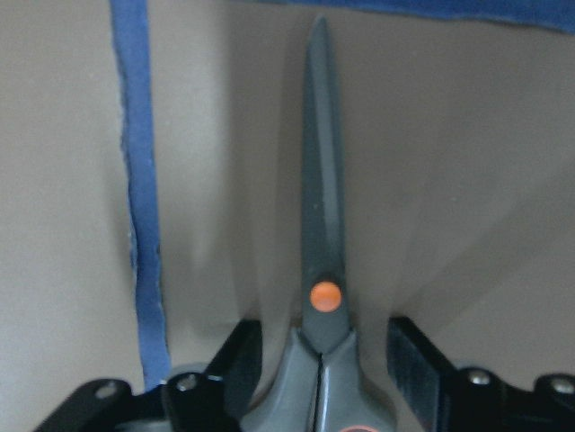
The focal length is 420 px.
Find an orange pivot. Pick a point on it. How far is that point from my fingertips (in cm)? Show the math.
Where the fingertips would meet: pixel (322, 366), depth ~ 16.0 cm
Orange pivot: pixel (326, 292), depth ~ 13.4 cm
Ahead = object depth - fingertip depth = 13.4 - 16.0 = -2.6 cm
Right of the fingertips ~ 0.0 cm
Down from the fingertips ~ -3.3 cm
Straight-line distance = sqrt(ahead**2 + right**2 + down**2) = sqrt((-2.6)**2 + 0.0**2 + (-3.3)**2) = 4.2 cm
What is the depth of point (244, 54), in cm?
11.2
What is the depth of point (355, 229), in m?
0.133
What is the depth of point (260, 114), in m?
0.118
